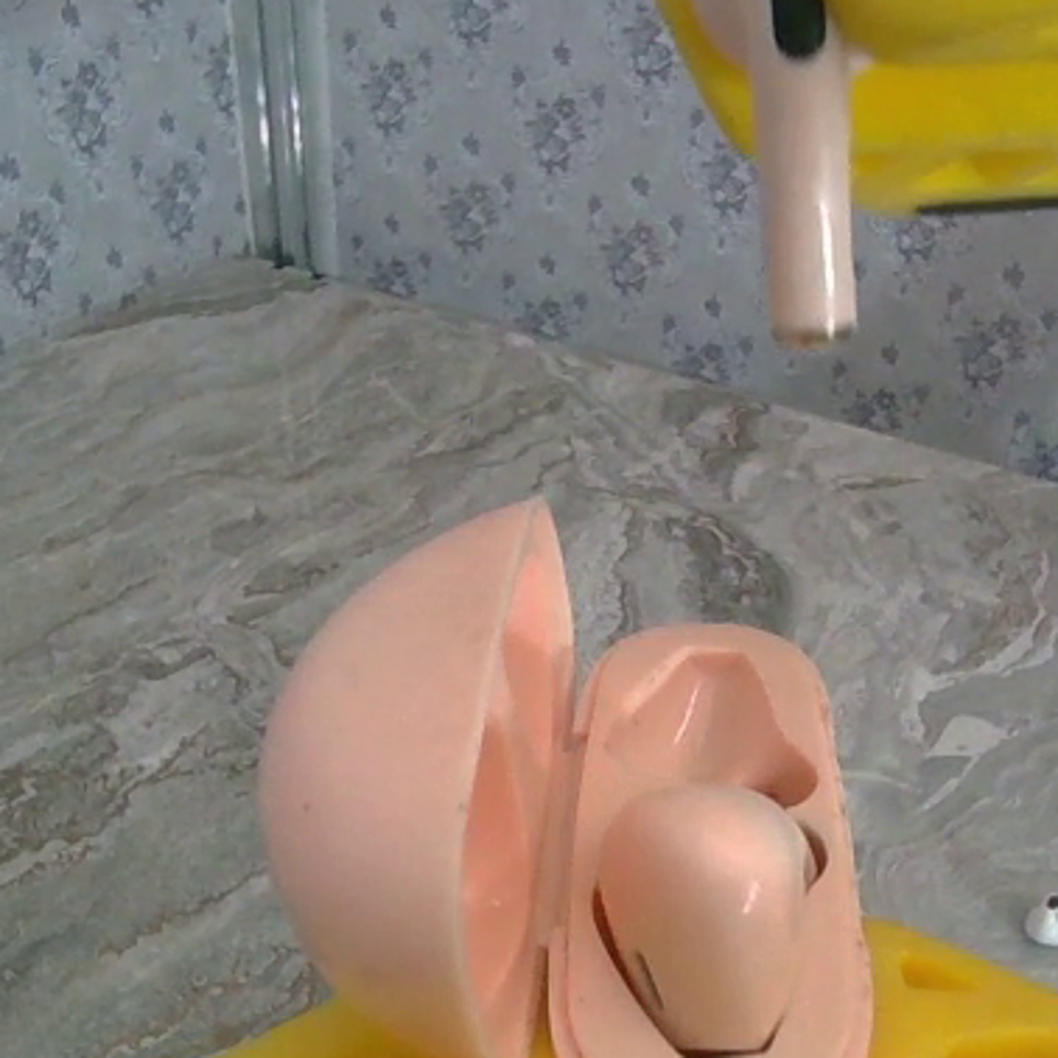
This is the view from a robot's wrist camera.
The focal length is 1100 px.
After rotating the image a quarter turn to the right, would the lid sit above or below the pink earbud at (709, 866)? Answer: Above.
Which way would a fan aimed from the white earbud at (1056, 916) at the lid push the air, left or right as seen by the camera? Answer: Left.
If the pink earbud at (709, 866) and the pink case at (440, 796) were each laid flat in a case, which would need the shorter case, the pink earbud at (709, 866) or the pink case at (440, 796)? Answer: The pink earbud.
If the only one of the pink earbud at (709, 866) and the white earbud at (1056, 916) left unmoved is the one nearest the lens, is the pink earbud at (709, 866) left unmoved? Answer: Yes.
After rotating this photo by 180 degrees, is the pink earbud at (709, 866) to the left or right of the white earbud at (1056, 916)? Answer: Right.
Scanned at equal distance, which of the pink case at (440, 796) or the pink earbud at (709, 866) would fill fewer pixels of a time-of-flight sensor's image? Answer: The pink earbud.
